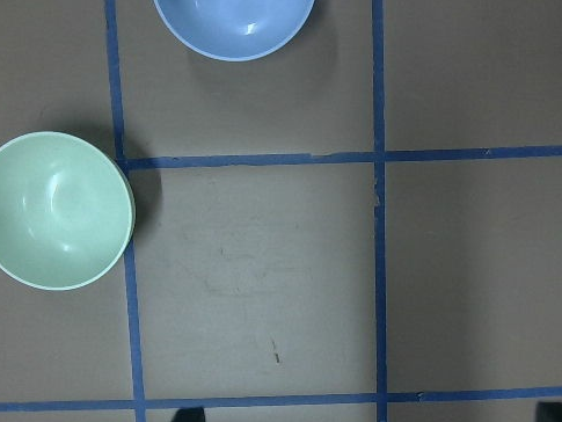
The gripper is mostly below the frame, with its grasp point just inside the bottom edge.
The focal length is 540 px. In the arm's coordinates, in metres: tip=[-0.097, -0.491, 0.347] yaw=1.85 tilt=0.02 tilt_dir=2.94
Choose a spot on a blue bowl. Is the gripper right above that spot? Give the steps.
Blue bowl: pixel (233, 0)
Going straight down, the gripper lands at: (337, 248)
Error right in the picture ≈ -0.089 m
Error up in the picture ≈ 0.226 m
Picture right, in the arm's axes = (cos(yaw), sin(yaw)) = (cos(1.85), sin(1.85)) = (-0.276, 0.961)
Picture up, in the arm's axes = (-sin(yaw), cos(yaw)) = (-0.961, -0.276)
Move = error right × picture right + error up × picture up = -0.089 × (-0.276, 0.961) + 0.226 × (-0.961, -0.276) = (-0.193, -0.148) m
Target = tip + move = (-0.097, -0.491) + (-0.193, -0.148) = (-0.290, -0.639) m
Length of the move = √((-0.193)² + (-0.148)²) = 0.243 m
Lined up (within 0.02 m)? 0.243 ≥ 0.02, so no
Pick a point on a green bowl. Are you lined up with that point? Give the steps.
Green bowl: pixel (52, 203)
Going straight down, the gripper lands at: (337, 248)
Error right in the picture ≈ -0.267 m
Error up in the picture ≈ 0.048 m
Picture right, in the arm's axes = (cos(yaw), sin(yaw)) = (cos(1.85), sin(1.85)) = (-0.276, 0.961)
Picture up, in the arm's axes = (-sin(yaw), cos(yaw)) = (-0.961, -0.276)
Move = error right × picture right + error up × picture up = -0.267 × (-0.276, 0.961) + 0.048 × (-0.961, -0.276) = (0.028, -0.270) m
Target = tip + move = (-0.097, -0.491) + (0.028, -0.270) = (-0.069, -0.761) m
Length of the move = √(0.028² + (-0.270)²) = 0.271 m
Lined up (within 0.02 m)? 0.271 ≥ 0.02, so no
